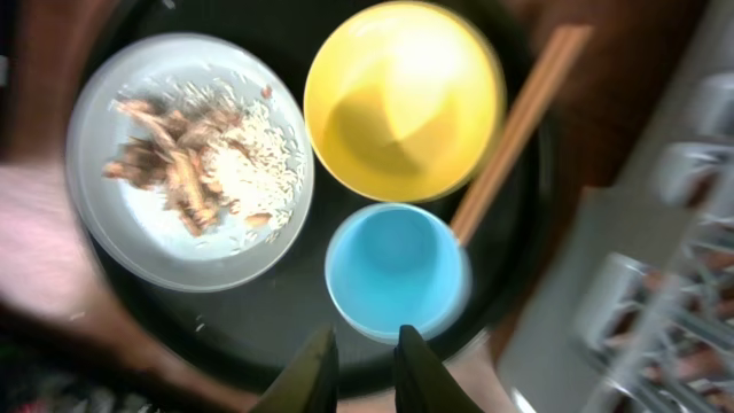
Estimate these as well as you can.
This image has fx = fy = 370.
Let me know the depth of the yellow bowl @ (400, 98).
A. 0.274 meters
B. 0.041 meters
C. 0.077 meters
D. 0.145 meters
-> A. 0.274 meters
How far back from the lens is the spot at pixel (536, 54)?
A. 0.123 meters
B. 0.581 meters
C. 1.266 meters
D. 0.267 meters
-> D. 0.267 meters
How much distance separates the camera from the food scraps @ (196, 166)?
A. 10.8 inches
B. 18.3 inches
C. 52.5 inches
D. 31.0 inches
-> A. 10.8 inches
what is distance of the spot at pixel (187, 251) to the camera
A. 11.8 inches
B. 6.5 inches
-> A. 11.8 inches
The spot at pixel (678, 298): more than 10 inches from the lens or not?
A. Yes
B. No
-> B. No
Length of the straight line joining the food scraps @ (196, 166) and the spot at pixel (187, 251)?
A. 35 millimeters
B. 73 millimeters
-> B. 73 millimeters
